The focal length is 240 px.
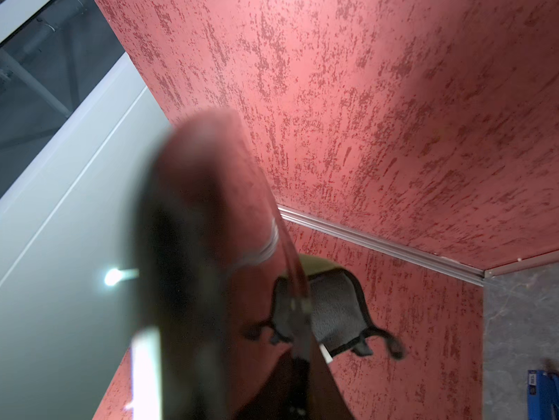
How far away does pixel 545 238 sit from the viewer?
50.2 cm

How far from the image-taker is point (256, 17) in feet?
1.028

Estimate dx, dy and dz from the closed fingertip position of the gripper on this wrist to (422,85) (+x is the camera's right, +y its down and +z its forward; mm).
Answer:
(193, -206, 221)

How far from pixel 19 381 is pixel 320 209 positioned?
215.3 cm

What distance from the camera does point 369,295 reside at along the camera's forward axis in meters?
0.743

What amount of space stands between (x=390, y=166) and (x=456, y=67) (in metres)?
0.206

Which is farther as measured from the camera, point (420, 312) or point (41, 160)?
point (41, 160)

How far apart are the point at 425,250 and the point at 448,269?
0.084m

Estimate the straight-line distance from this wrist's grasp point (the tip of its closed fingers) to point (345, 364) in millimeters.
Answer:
707

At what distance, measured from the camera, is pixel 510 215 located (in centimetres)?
48.0

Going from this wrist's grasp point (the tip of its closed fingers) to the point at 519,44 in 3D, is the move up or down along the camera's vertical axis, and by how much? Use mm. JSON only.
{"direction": "up", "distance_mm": 213}

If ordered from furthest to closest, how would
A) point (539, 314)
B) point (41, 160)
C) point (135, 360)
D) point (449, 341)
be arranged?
point (41, 160), point (449, 341), point (539, 314), point (135, 360)

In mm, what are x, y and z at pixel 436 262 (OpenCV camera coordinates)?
(495, 152, 747)

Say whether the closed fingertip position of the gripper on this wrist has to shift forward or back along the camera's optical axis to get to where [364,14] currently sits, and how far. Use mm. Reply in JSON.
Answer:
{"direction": "forward", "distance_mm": 175}

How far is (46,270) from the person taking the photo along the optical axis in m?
1.474

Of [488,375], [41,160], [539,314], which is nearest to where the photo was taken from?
[539,314]

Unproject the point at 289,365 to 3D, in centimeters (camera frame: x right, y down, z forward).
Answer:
(0.3, 4.4, 7.2)

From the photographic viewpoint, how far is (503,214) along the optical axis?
48.2cm

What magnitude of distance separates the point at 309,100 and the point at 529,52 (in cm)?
26.5

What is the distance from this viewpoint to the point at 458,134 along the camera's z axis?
1.189 feet

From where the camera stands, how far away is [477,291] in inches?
28.75

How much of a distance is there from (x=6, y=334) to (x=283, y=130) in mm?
1985

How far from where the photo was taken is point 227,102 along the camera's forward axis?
1.558ft

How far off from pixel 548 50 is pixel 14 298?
87.14 inches

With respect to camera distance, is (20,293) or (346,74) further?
(20,293)

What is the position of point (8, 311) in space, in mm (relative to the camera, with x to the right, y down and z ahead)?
(-1549, 538, 1340)

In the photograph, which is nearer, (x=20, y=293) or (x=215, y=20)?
(x=215, y=20)
